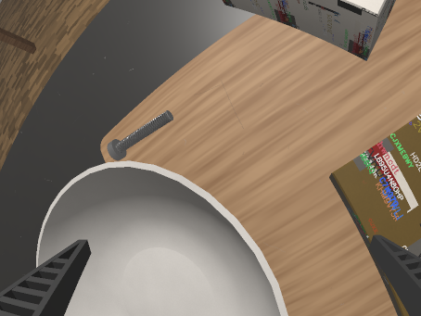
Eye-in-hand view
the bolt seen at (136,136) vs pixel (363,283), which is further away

The bolt seen at (136,136) is further away.

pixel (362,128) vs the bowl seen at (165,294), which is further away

The bowl seen at (165,294) is further away.

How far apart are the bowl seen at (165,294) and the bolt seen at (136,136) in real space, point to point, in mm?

Around 108 mm, point to point.

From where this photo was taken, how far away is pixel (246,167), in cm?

16 cm.

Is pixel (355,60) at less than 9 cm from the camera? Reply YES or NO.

NO.

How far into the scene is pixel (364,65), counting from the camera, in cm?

About 14 cm.

